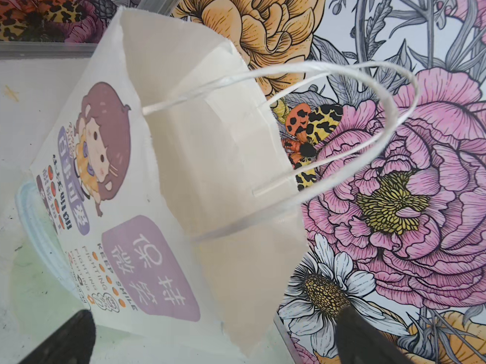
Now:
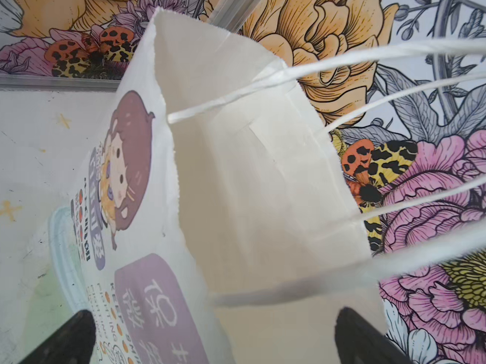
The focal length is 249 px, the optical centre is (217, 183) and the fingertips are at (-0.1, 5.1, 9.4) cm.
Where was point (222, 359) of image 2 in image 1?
[198, 279]
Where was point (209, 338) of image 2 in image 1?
[188, 267]
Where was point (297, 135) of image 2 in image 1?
[246, 107]
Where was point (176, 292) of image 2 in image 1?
[160, 240]
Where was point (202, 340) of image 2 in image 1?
[183, 270]
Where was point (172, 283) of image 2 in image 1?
[157, 234]
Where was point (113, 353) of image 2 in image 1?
[103, 300]
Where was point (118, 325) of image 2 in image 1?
[107, 276]
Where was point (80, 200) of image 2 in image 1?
[50, 176]
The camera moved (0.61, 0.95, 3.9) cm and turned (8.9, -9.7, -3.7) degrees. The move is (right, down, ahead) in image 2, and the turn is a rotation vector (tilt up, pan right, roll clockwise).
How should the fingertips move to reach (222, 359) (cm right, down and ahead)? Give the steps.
In image 1: (198, 279)
Lens distortion: small
Corrected for the turn = (198, 279) rotated by (-8.9, 9.7, 3.7) degrees = (233, 326)
Disparity in y = 326 - 359 = -33 px
Pixels from centre = 326 - 183 = 143 px
Depth = (focal length * move down - pixels from centre * move ahead) / disparity = (249 * 0.95 - 143 * 3.9) / (-33) = (236.55 - 557.7) / (-33) = -321.15 / (-33) = 9.7 cm
Right of the camera ~ 0.2 cm
Down from the camera ~ 6.5 cm
From the fingertips = (right, down, depth) - fingertips = (0.2, 6.5, 9.7) - (-0.1, 5.1, 9.4) = (0.3, 1.4, 0.3) cm
Between the fingers? maybe
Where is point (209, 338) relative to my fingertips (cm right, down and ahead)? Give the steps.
In image 1: (188, 267)
Lens distortion: small
Corrected for the turn = (188, 267) rotated by (-8.9, 9.7, 3.7) degrees = (223, 311)
Disparity in y = 311 - 338 = -27 px
Pixels from centre = 311 - 183 = 128 px
Depth = (focal length * move down - pixels from centre * move ahead) / disparity = (249 * 0.95 - 128 * 3.9) / (-27) = (236.55 - 499.2) / (-27) = -262.65 / (-27) = 9.7 cm
Right of the camera ~ -0.3 cm
Down from the camera ~ 5.7 cm
From the fingertips = (right, down, depth) - fingertips = (-0.3, 5.7, 9.7) - (-0.1, 5.1, 9.4) = (-0.2, 0.6, 0.3) cm
Between the fingers? yes
